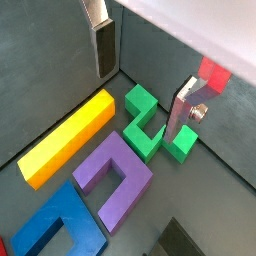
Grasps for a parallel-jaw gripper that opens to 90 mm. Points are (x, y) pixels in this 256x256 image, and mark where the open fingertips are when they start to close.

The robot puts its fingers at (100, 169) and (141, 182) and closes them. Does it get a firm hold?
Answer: No

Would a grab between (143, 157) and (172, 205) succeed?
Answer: No

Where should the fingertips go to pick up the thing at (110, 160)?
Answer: [[105, 189], [148, 209]]

